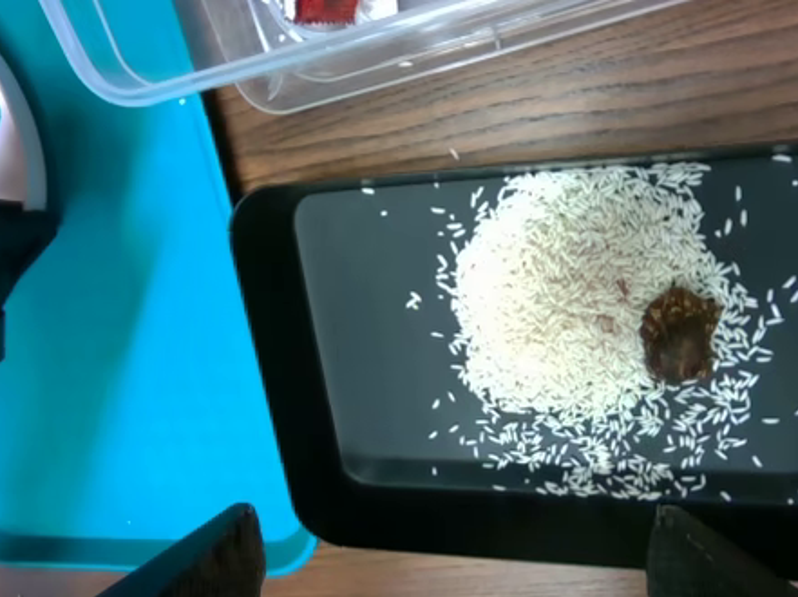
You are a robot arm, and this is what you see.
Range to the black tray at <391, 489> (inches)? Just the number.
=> 13.0
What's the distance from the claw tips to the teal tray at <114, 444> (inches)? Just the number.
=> 13.8
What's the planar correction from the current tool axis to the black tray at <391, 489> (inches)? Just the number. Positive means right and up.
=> (-1.4, -6.0)
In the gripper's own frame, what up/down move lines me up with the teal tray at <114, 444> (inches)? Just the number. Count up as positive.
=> -6.0
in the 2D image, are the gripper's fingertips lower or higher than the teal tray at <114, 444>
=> lower
